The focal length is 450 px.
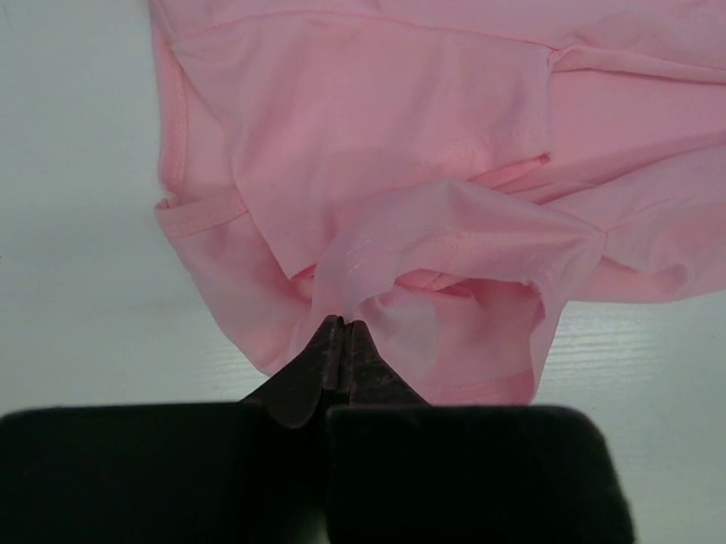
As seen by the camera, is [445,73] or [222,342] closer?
[445,73]

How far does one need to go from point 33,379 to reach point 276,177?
176mm

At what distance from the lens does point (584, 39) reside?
19.9 centimetres

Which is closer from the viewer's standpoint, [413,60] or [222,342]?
[413,60]

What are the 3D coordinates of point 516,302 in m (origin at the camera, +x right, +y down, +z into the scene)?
(0.070, 0.011, 0.205)

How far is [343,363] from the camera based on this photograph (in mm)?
102

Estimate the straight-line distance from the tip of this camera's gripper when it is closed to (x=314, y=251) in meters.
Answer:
0.071

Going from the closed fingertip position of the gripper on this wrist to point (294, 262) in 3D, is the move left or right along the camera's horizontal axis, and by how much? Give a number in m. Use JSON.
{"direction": "left", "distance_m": 0.028}

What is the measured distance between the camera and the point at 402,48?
0.209 meters

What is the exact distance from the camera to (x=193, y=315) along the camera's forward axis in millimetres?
234

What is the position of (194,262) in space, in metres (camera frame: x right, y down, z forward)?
(-0.081, -0.008, 0.209)

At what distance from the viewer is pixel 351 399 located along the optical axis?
8.1 cm

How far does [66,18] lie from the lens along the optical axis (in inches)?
8.33

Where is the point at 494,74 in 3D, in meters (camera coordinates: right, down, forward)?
(0.059, -0.095, 0.204)

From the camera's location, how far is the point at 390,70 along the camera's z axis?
0.691 feet

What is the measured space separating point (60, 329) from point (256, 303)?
0.115 m

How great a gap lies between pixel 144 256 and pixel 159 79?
88 mm

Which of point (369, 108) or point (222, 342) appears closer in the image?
point (369, 108)

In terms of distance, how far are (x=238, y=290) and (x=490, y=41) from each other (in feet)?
0.545

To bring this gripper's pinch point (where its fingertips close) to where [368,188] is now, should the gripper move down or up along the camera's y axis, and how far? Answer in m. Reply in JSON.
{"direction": "up", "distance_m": 0.060}

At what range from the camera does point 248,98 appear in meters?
0.214

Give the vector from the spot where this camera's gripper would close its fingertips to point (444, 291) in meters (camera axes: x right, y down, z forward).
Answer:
(0.044, -0.010, 0.070)

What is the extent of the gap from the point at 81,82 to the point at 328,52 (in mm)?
123

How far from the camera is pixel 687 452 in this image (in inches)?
9.42

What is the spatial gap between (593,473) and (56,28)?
280 mm
